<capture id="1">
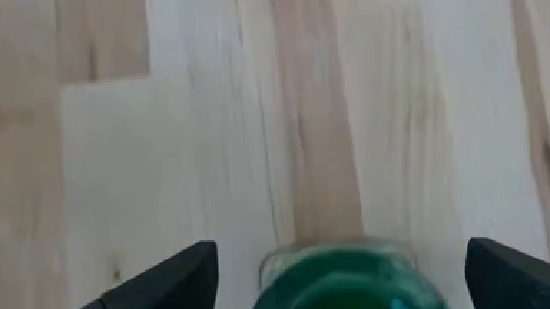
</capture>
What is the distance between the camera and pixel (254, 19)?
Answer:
Pixel (254, 19) sits about 21.9 centimeters away.
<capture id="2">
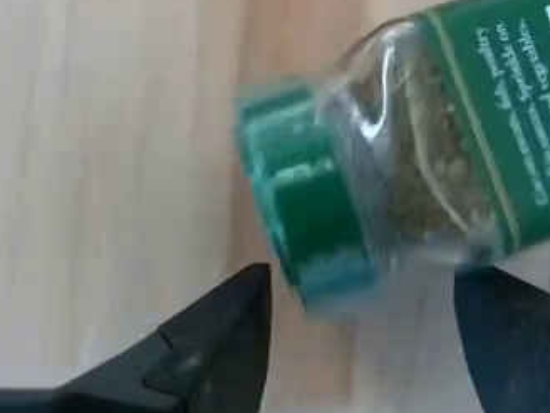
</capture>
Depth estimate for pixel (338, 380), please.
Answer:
Estimated at 12.1 centimeters.
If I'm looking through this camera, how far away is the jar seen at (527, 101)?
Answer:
7.7 centimeters or so.
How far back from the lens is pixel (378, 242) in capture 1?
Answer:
19.8 centimeters.
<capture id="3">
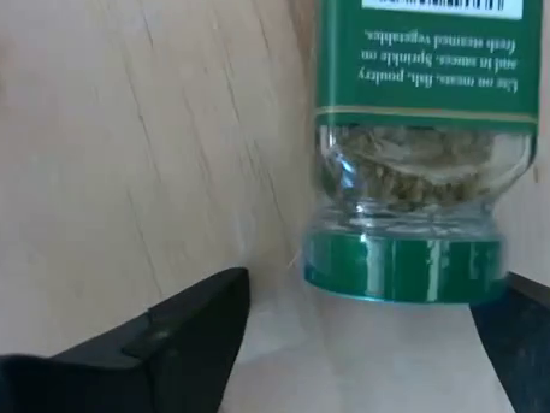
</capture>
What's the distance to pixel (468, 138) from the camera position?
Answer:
7.5 centimeters from the camera.
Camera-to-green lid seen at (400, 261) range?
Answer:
The depth is 6.9 centimeters.
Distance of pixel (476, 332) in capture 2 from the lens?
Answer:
Depth: 9.2 centimeters.
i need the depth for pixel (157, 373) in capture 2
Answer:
Roughly 6.4 centimeters from the viewpoint.
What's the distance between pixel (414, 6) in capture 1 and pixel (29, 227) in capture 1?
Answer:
20.2 centimeters
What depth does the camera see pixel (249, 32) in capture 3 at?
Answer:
10.2 centimeters.
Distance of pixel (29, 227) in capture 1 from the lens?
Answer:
About 21.1 centimeters from the camera.
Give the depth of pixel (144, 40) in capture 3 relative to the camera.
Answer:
10.2 centimeters from the camera.
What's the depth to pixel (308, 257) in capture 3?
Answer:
Somewhere near 8.1 centimeters.
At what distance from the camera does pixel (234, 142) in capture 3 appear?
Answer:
Approximately 10.3 centimeters.
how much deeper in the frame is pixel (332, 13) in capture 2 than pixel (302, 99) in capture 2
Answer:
By about 3.8 centimeters.
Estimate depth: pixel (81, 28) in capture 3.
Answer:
Somewhere near 10.2 centimeters.
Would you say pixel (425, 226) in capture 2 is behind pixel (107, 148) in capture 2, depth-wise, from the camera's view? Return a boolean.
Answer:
false
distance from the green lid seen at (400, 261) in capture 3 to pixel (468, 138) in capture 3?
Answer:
It's about 2.9 centimeters.
